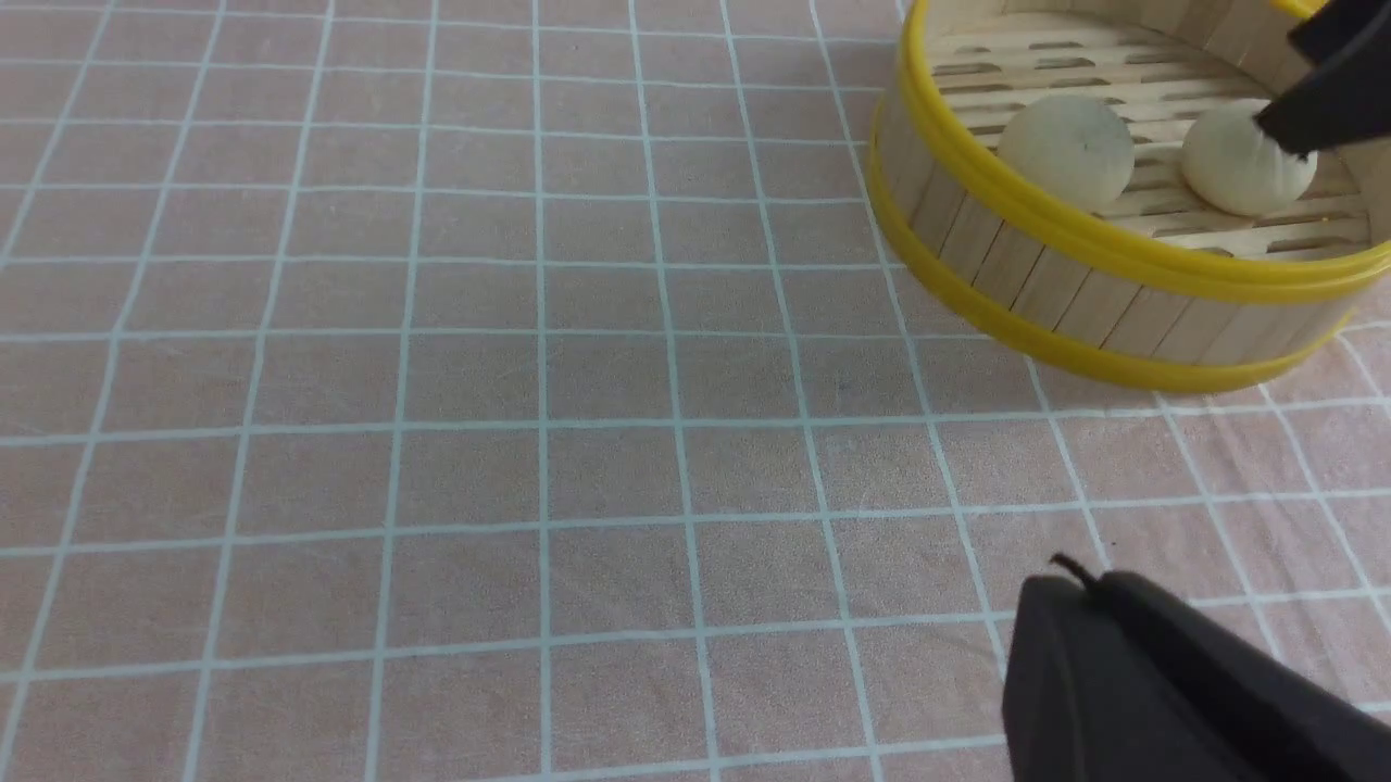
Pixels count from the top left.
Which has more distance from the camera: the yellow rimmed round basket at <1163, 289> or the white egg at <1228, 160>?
It's the white egg.
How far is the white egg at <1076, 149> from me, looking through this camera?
About 37.4 cm from the camera.
